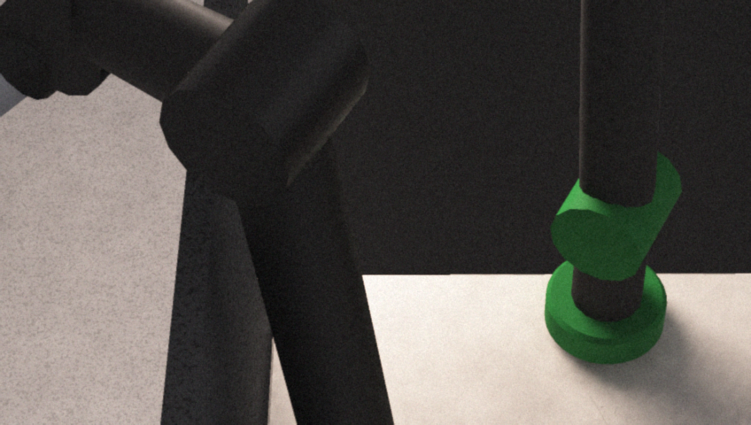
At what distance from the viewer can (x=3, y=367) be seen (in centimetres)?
253.0

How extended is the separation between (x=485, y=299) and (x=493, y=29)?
0.335 m

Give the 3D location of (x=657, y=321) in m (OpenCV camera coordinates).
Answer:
(0.242, 0.094, 1.615)

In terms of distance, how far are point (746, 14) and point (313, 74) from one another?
2.953ft

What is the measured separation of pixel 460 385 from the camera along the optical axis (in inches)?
63.58

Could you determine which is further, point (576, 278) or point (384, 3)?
point (384, 3)

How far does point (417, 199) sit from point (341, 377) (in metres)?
0.860

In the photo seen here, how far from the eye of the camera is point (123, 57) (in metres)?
1.197

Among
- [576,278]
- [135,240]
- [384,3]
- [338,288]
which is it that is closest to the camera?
[338,288]

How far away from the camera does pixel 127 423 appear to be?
8.088 ft

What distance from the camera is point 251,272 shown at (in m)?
1.487

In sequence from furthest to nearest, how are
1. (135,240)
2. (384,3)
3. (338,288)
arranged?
1. (135,240)
2. (384,3)
3. (338,288)

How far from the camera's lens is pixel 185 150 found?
109.5cm

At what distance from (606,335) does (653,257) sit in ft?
1.841

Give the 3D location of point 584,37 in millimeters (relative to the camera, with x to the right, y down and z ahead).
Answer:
(155, -130, 1399)

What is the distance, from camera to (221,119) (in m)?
1.055

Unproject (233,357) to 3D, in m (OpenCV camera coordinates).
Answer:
(-0.100, 0.102, 1.331)

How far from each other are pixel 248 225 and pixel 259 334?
1.367 feet

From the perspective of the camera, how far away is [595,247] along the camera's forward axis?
1.527 meters

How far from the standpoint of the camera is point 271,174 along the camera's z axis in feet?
3.504

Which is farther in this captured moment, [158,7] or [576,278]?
[576,278]

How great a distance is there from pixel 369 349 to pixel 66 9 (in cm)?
30.6
